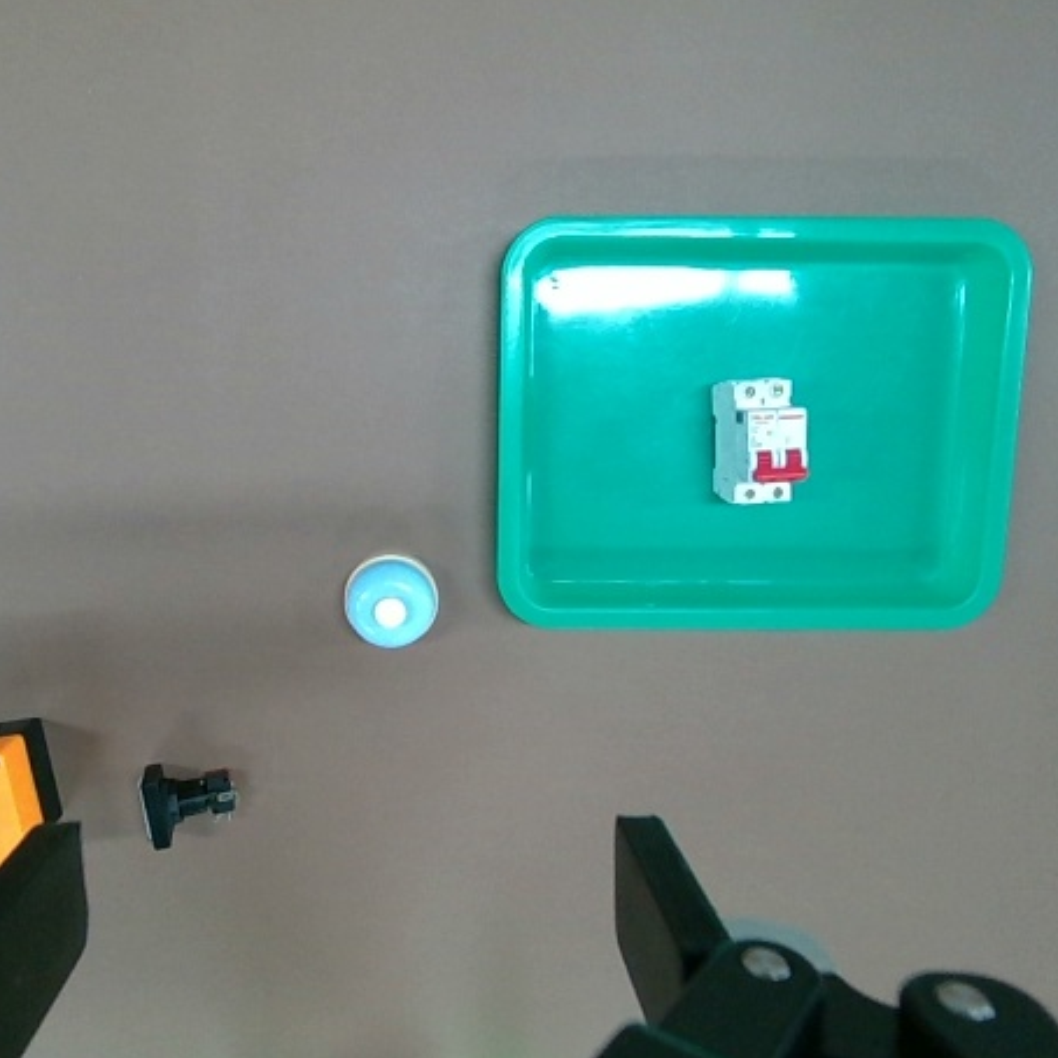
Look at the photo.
> Hey, how wide's the green tray at (893,318)?
1) 32.9 cm
2) 17.7 cm
3) 5.1 cm
4) 9.6 cm
1) 32.9 cm
> Tell me if the breaker at (758,422) would slide into a 2.6 cm opening without touching the sides.
1) No
2) Yes
1) No
> What's the depth of the green tray at (893,318) in this frame?
1) 106.7 cm
2) 17.9 cm
3) 32.5 cm
4) 58.9 cm
4) 58.9 cm
